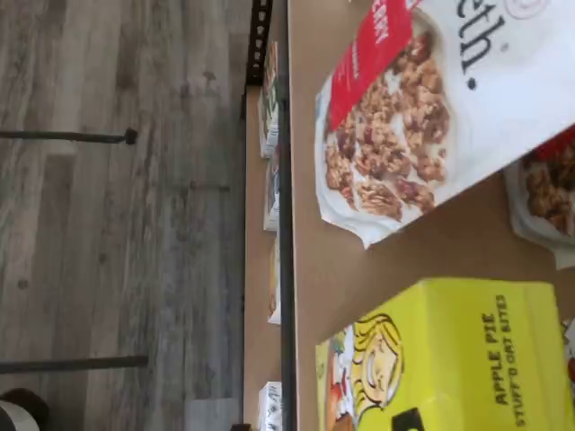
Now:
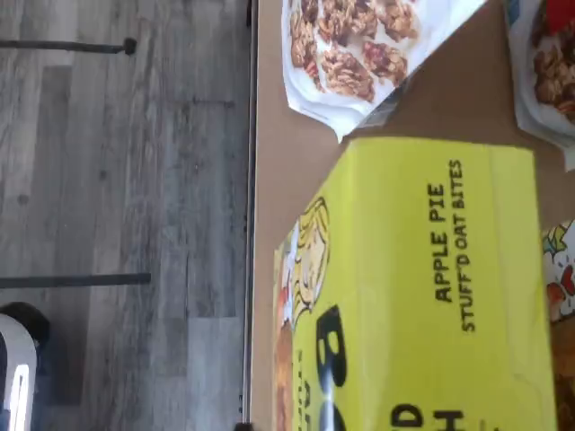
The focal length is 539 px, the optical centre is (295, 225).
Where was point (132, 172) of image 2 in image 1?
[131, 255]
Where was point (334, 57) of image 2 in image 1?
[369, 187]
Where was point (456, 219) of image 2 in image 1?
[505, 340]
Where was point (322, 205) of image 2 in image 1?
[386, 321]
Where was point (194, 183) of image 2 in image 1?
[191, 265]
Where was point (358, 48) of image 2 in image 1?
[392, 182]
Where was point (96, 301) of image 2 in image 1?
[94, 384]
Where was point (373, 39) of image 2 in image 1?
[405, 178]
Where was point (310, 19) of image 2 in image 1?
[347, 156]
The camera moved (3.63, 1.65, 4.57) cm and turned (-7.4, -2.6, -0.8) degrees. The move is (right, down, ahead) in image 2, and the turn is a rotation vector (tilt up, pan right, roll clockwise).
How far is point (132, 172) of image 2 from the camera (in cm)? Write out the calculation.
Match in image 1: (131, 255)
Lens distortion: small
Without the rotation = (131, 255) rotated by (7.4, 2.6, 0.8) degrees = (157, 183)
Disparity in x = 157 - 132 = 25 px
Pixels from centre = 157 - 295 = -138 px
Depth = (focal length * move right - pixels from centre * move ahead) / disparity = (539 * 3.63 - (-138) * 4.57) / 25 = (1956.57 - (-630.66)) / 25 = 2587.23 / 25 = 103.5 cm
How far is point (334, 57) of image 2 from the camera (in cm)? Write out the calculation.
Match in image 1: (369, 187)
Lens distortion: small
Without the rotation = (369, 187) rotated by (7.4, 2.6, 0.8) degrees = (397, 117)
Disparity in x = 397 - 334 = 63 px
Pixels from centre = 397 - 295 = 102 px
Depth = (focal length * move right - pixels from centre * move ahead) / disparity = (539 * 3.63 - 102 * 4.57) / 63 = (1956.57 - 466.14) / 63 = 1490.43 / 63 = 23.7 cm
